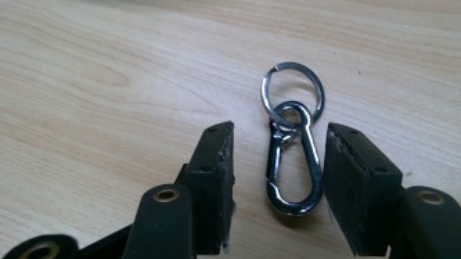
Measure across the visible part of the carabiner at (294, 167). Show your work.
True span ≈ 4.9 cm
Opposite edges: (294, 101), (294, 215)
Span in pixels = 215 - 101 = 114 px
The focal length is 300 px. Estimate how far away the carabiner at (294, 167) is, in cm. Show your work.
Distance = focal length × true span / span in pixels = 300 × 4.9 / 114 = 12.9 cm
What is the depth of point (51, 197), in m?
0.127
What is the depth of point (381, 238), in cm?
7.6
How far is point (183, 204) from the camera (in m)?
0.067
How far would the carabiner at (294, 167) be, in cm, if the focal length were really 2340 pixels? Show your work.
Distance = focal length × true span / span in pixels = 2340 × 4.9 / 114 = 100.6 cm
